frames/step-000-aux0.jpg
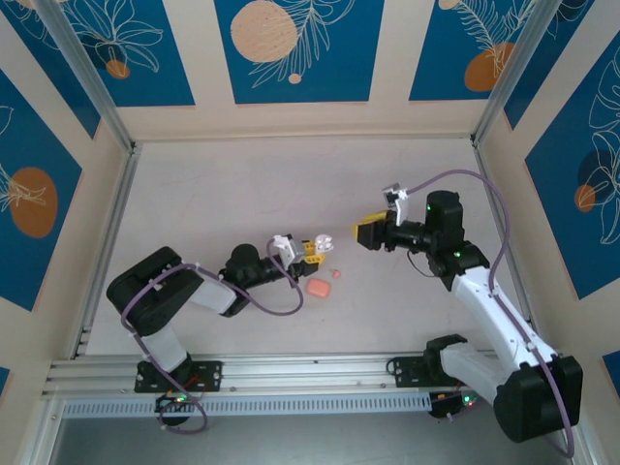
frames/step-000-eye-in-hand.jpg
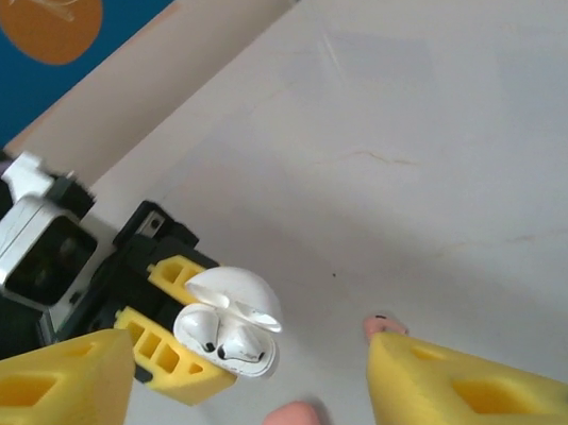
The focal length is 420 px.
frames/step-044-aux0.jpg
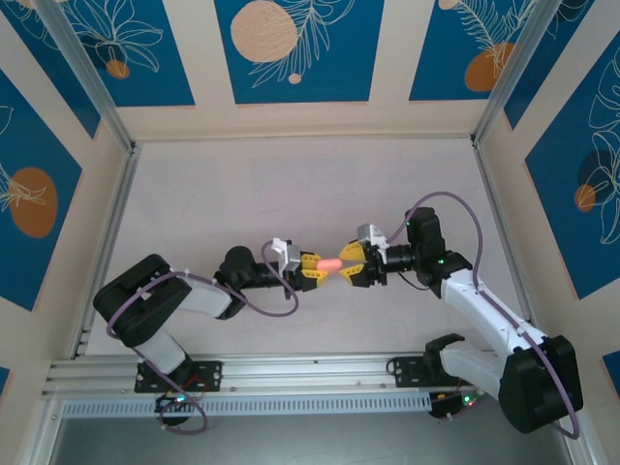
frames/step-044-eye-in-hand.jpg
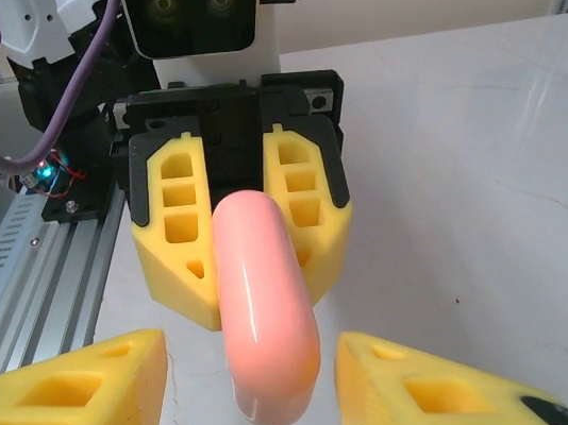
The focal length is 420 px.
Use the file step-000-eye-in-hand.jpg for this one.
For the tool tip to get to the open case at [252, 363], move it 0.2 cm to the right, 6.7 cm down and 5.7 cm forward.
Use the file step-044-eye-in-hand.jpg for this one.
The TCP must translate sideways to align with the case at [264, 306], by 0.3 cm to the right.
